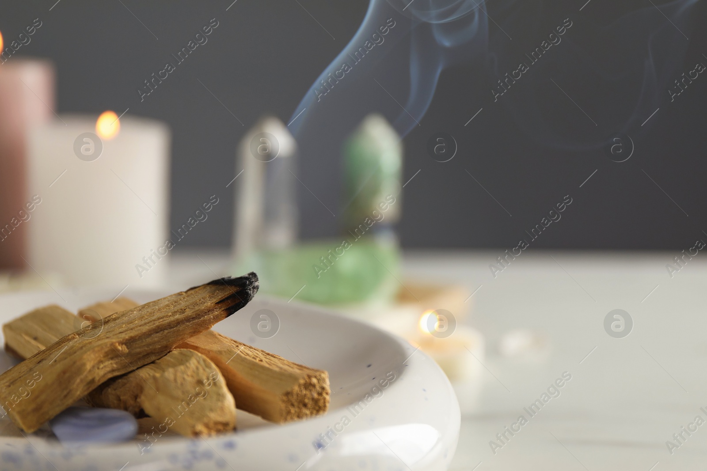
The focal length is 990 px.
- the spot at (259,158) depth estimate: 63.7cm
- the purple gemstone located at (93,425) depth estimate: 24.3cm
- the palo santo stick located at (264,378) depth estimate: 25.6cm
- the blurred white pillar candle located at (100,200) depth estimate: 50.2cm
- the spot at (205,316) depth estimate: 27.0cm
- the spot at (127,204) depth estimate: 51.0cm
